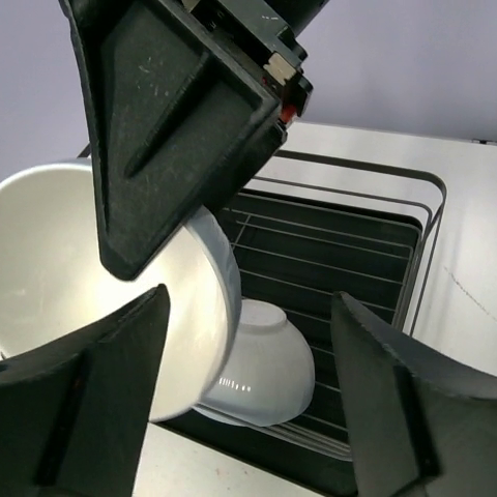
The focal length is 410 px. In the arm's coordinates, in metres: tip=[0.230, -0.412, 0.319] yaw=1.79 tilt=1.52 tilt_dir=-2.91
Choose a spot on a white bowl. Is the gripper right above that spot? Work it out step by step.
White bowl: pixel (40, 284)
Going straight down, the gripper lands at: (310, 438)
Error right in the image ≈ -0.105 m
Error up in the image ≈ 0.024 m
Image right, in the arm's axes = (cos(yaw), sin(yaw)) = (cos(1.79), sin(1.79)) = (-0.217, 0.976)
Image up, in the arm's axes = (-sin(yaw), cos(yaw)) = (-0.976, -0.217)
Move = error right · image right + error up · image up = -0.105 · (-0.217, 0.976) + 0.024 · (-0.976, -0.217) = (-0.001, -0.108) m
New position = tip + move = (0.230, -0.412) + (-0.001, -0.108) = (0.229, -0.520) m
Distance to move = √((-0.001)² + (-0.108)²) = 0.108 m
Lined up (within 0.02 m)? 0.108 ≥ 0.02, so no
